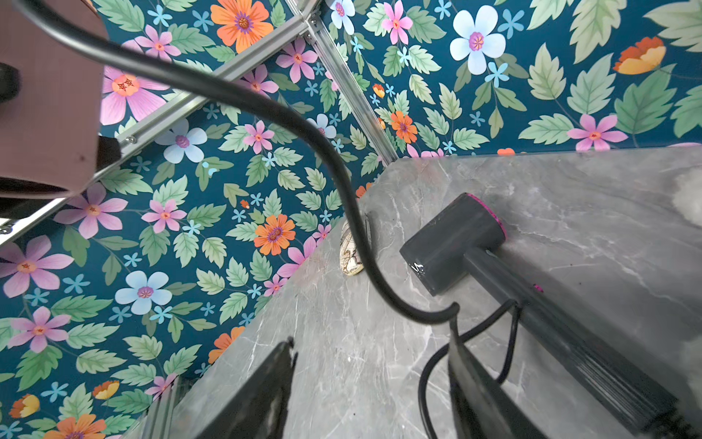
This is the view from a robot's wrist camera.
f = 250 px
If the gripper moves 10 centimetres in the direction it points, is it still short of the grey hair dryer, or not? Yes.
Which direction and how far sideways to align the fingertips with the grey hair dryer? 10.0 centimetres right.
